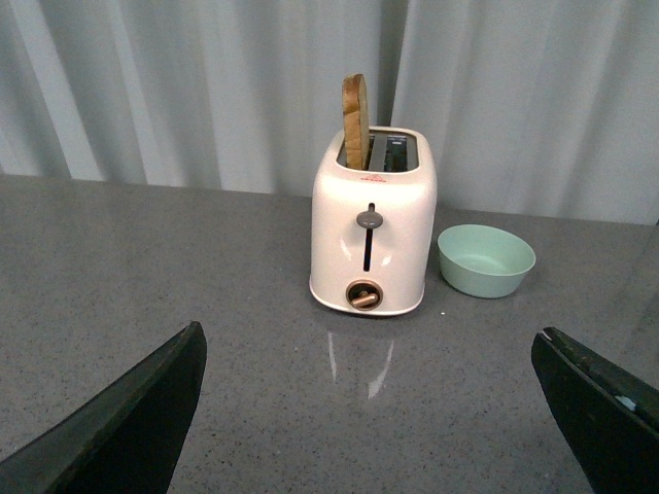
[request] Which vertical direction in the frame gets the bread slice over to the mint green round bowl at (486,261)?
[reply] Down
[request] Toward the mint green round bowl at (486,261): does the cream two-slot toaster go closer to the camera or farther from the camera?
[reply] Farther
[request] Which direction, right or left, gets the mint green round bowl at (486,261) over to the cream two-slot toaster?
[reply] Left
[request] For moving the cream two-slot toaster to the bread slice, state the direction in the image: up or down.
[reply] Up
[request] The mint green round bowl at (486,261) stays put; if you carried the bread slice there, would you move it right or left across the image?
[reply] Right
[request] Looking at the gripper camera image, is the cream two-slot toaster wider than 80 mm? True or false?
[reply] True
